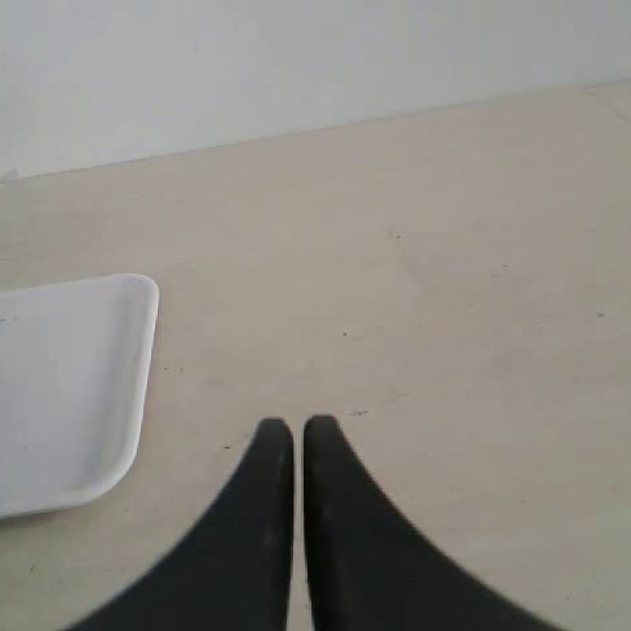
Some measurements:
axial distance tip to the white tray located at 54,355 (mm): 278
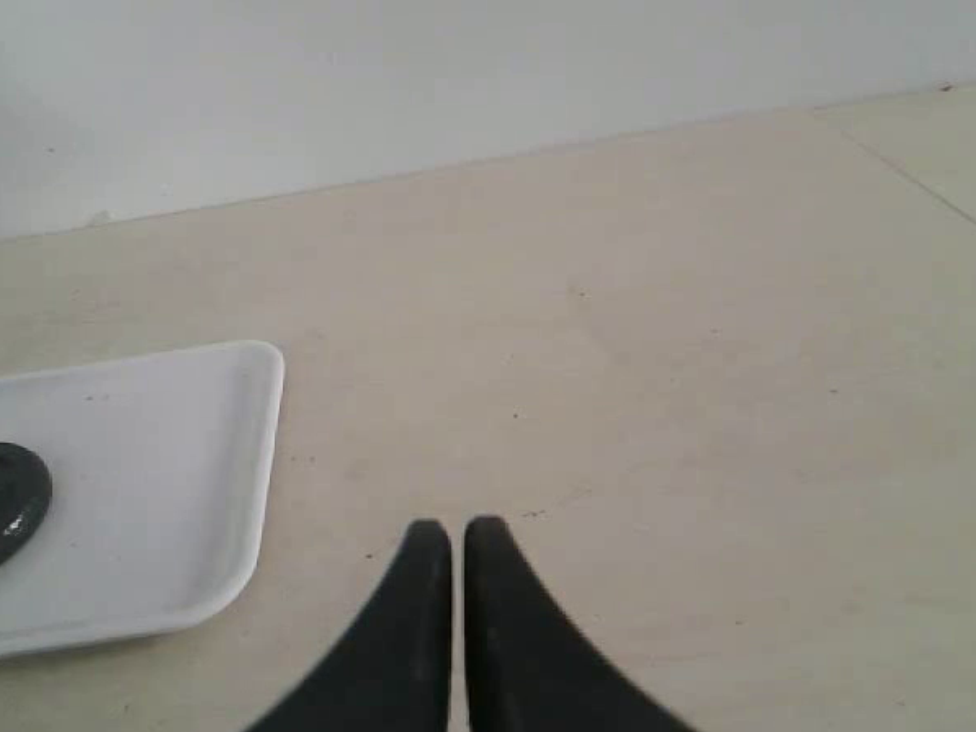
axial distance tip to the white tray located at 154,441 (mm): 279
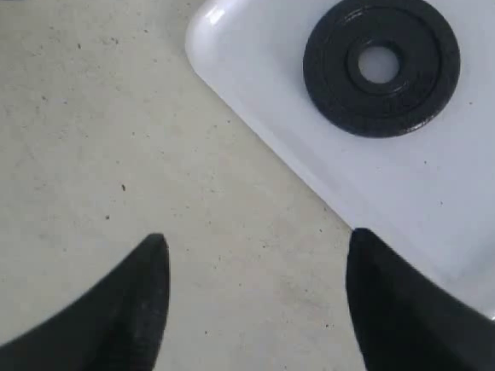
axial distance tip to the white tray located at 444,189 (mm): 133
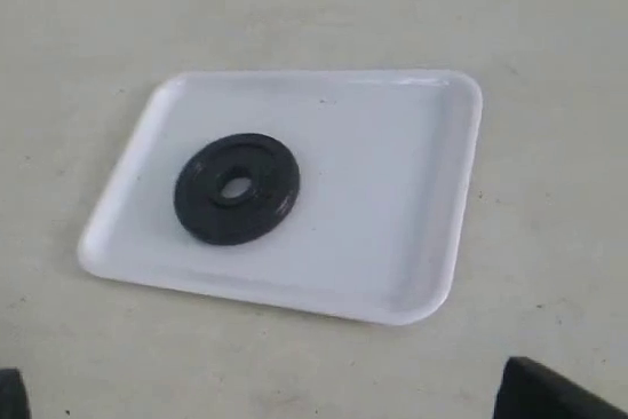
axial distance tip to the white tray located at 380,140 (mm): 293
